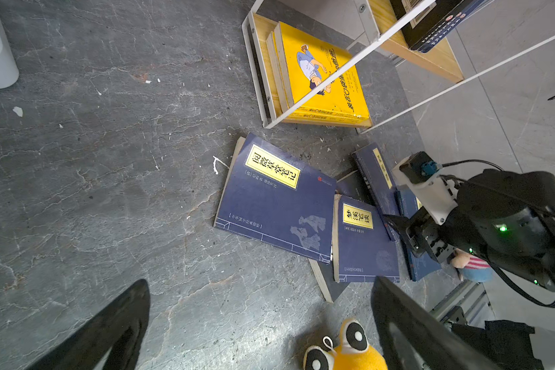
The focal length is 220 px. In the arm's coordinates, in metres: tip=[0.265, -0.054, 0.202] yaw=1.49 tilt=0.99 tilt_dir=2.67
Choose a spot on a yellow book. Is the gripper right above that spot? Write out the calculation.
Yellow book: pixel (310, 58)
Where the gripper would land: (171, 281)
Offset right in the picture ≈ 0.177 m
Offset up in the picture ≈ 0.340 m
Picture right, in the arm's axes = (cos(yaw), sin(yaw)) = (cos(1.49), sin(1.49)) = (0.081, 0.997)
Picture up, in the arm's axes = (-sin(yaw), cos(yaw)) = (-0.997, 0.081)
Move = offset right × picture right + offset up × picture up = 0.177 × (0.081, 0.997) + 0.340 × (-0.997, 0.081) = (-0.325, 0.204) m
Target = tip + move = (0.265, -0.054) + (-0.325, 0.204) = (-0.060, 0.150) m
Length of the move = √((-0.325)² + 0.204²) = 0.384 m
Lined up (within 0.02 m)? 0.384 ≥ 0.02, so no
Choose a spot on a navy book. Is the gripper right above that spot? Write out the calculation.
Navy book: pixel (276, 201)
Where the gripper would land: (171, 281)
Offset right in the picture ≈ 0.130 m
Offset up in the picture ≈ 0.097 m
Picture right, in the arm's axes = (cos(yaw), sin(yaw)) = (cos(1.49), sin(1.49)) = (0.081, 0.997)
Picture up, in the arm's axes = (-sin(yaw), cos(yaw)) = (-0.997, 0.081)
Move = offset right × picture right + offset up × picture up = 0.130 × (0.081, 0.997) + 0.097 × (-0.997, 0.081) = (-0.086, 0.137) m
Target = tip + move = (0.265, -0.054) + (-0.086, 0.137) = (0.179, 0.083) m
Length of the move = √((-0.086)² + 0.137²) = 0.162 m
Lined up (within 0.02 m)? 0.162 ≥ 0.02, so no
